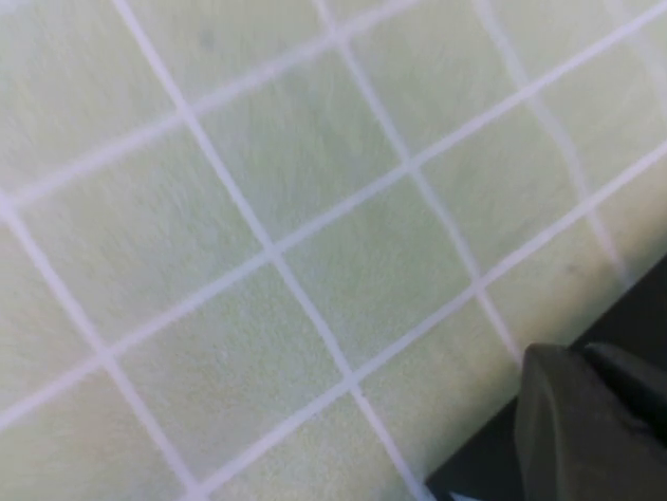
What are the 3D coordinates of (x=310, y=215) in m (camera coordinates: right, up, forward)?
(-0.006, 0.010, 0.171)

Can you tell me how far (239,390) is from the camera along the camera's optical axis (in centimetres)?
15.9

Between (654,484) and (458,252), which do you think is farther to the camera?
(458,252)

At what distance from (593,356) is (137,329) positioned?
10.2 cm

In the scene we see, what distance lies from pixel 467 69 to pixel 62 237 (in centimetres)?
12.3

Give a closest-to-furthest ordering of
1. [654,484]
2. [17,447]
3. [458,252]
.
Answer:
[654,484], [17,447], [458,252]

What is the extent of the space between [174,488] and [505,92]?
0.478 ft

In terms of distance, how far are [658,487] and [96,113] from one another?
0.14 meters

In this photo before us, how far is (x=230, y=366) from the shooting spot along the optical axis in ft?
0.52

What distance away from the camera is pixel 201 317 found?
6.24 inches

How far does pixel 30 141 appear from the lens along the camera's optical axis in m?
0.15

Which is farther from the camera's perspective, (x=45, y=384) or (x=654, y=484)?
(x=45, y=384)

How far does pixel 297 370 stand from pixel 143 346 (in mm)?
39

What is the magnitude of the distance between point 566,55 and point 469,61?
36 mm

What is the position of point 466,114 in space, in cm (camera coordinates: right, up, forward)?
(4.0, 4.0, 19.1)

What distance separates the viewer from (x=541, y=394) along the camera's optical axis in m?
0.09

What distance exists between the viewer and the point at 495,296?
0.19 meters

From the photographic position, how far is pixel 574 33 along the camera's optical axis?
20.9 cm

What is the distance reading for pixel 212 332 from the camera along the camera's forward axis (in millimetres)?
159

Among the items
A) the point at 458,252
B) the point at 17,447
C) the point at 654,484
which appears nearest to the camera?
the point at 654,484

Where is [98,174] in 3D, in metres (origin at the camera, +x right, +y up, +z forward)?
(-0.057, 0.018, 0.155)

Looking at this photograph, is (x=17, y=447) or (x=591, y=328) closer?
(x=17, y=447)

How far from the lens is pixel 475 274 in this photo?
186 mm
